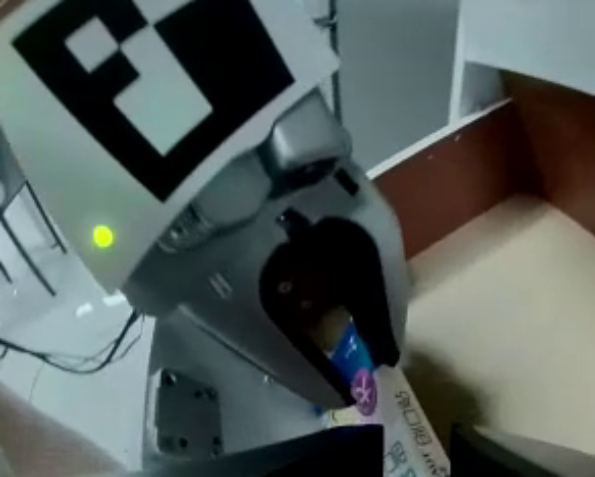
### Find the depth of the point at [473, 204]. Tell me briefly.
Approximately 260 mm.

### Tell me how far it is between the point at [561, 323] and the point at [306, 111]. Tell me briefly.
About 212 mm, straight-line.

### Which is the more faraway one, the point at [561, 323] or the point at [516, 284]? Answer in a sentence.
The point at [516, 284] is farther.

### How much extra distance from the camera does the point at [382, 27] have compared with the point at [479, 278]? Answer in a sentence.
That's about 278 mm.

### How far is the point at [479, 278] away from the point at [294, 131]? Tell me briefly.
Around 208 mm, point to point.

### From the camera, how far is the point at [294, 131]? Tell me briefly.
Around 97 mm.

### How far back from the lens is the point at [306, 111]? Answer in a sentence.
It's about 99 mm away.

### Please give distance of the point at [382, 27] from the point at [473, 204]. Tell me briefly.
Around 427 mm.

